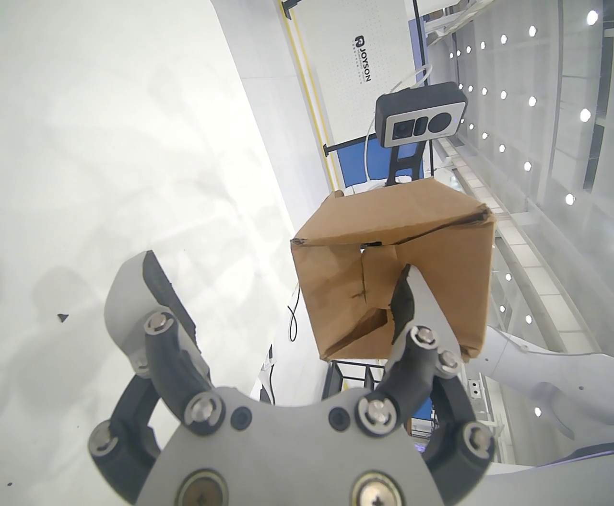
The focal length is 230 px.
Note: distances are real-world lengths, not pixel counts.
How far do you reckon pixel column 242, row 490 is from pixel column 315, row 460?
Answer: 0.017 meters
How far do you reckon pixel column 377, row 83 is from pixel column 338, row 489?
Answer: 3.018 meters
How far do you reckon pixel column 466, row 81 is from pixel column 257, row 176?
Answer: 8.174 meters
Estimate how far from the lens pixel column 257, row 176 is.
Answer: 0.460 meters
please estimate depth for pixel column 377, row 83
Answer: 2.279 meters
